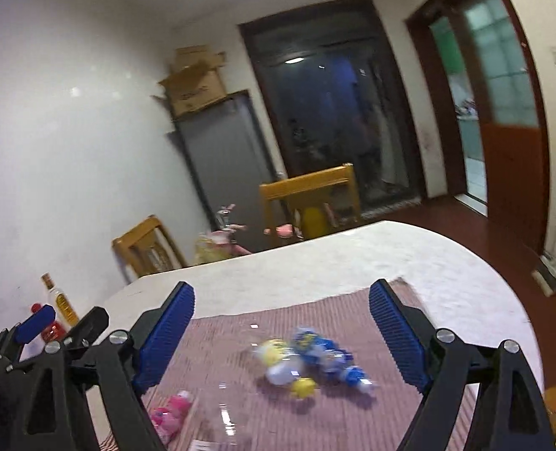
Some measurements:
| lens-to-point (x=391, y=232) distance | 0.73 m |
| depth reading for point (x=460, y=169) | 2.36 m |
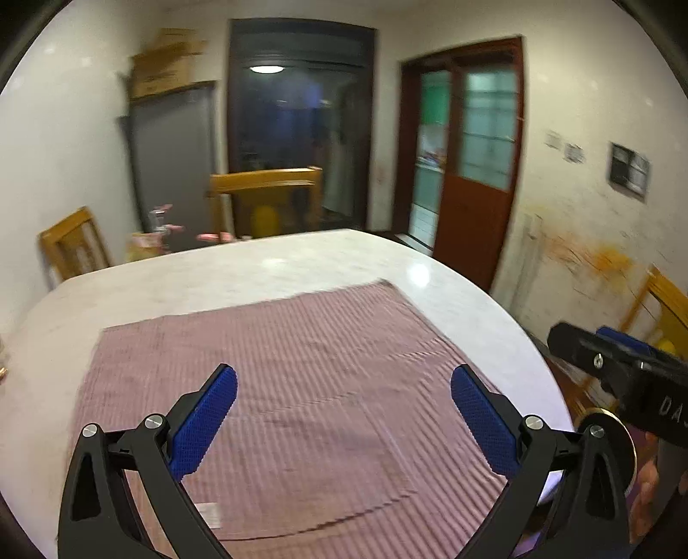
| lens-to-point (x=520, y=148) distance | 1.24 m |
| depth reading for point (x=442, y=116) | 2.18 m |
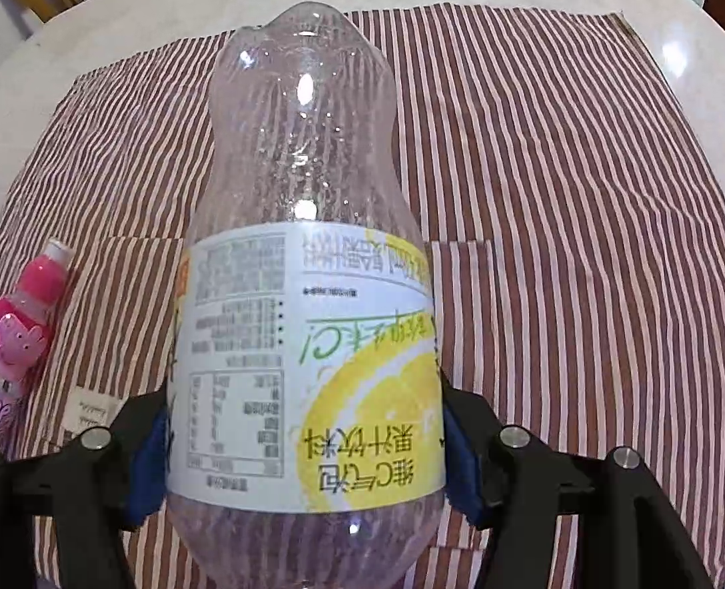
| lens-to-point (x=146, y=164) distance | 0.26 m |
| depth reading for point (x=542, y=74) | 0.24 m |
